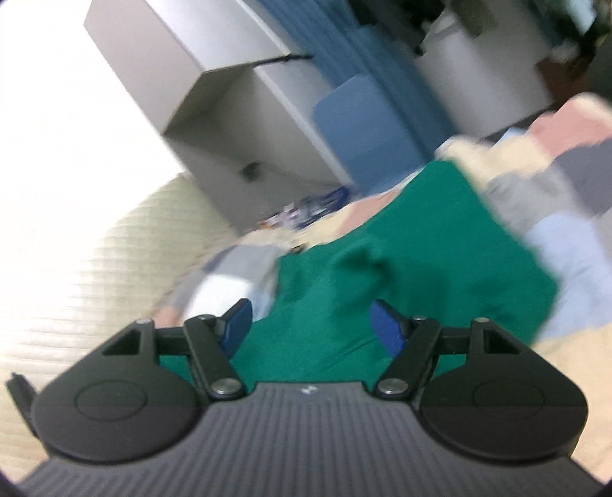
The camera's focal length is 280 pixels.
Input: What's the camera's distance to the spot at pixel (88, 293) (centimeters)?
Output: 83.7 centimeters
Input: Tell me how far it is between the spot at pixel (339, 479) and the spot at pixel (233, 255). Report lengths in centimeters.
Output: 96.4 centimeters
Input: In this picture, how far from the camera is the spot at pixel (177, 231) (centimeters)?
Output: 117.9 centimeters
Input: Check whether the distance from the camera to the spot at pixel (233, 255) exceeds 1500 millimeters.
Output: no
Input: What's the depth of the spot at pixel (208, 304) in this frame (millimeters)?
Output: 808 millimeters
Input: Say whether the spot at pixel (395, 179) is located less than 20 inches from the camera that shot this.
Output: no
